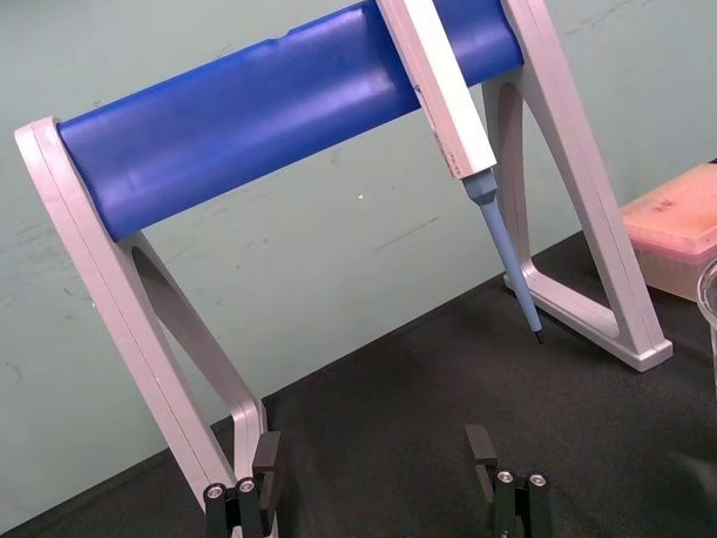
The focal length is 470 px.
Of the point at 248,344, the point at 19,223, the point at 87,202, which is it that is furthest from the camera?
the point at 248,344

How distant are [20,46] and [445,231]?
0.589m

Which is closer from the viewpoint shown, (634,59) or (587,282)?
(587,282)

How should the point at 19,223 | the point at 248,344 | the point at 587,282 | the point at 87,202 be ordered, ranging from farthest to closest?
1. the point at 248,344
2. the point at 19,223
3. the point at 587,282
4. the point at 87,202

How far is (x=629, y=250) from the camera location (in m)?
0.272

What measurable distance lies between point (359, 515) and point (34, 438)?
2.047 ft

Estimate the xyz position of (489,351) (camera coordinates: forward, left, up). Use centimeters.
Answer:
(35.2, -9.9, -6.3)

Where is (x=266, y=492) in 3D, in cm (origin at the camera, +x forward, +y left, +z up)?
(15.1, 3.0, -7.3)

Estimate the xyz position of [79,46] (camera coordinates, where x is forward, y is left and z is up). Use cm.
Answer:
(54.8, 33.3, 26.5)

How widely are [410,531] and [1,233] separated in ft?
1.967

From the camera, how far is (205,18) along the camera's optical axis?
0.570 m

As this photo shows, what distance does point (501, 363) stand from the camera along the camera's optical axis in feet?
1.101

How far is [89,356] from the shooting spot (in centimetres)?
64.5

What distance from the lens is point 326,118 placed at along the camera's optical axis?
0.867ft

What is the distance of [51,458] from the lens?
685mm

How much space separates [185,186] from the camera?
262mm

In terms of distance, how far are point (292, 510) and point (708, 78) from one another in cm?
92.5

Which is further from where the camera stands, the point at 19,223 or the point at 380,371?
the point at 19,223

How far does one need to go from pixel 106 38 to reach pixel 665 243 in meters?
0.619

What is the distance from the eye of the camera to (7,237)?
0.574 m

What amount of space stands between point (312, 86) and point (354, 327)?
0.499 metres

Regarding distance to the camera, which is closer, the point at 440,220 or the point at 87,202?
the point at 87,202

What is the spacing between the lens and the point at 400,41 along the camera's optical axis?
243 millimetres
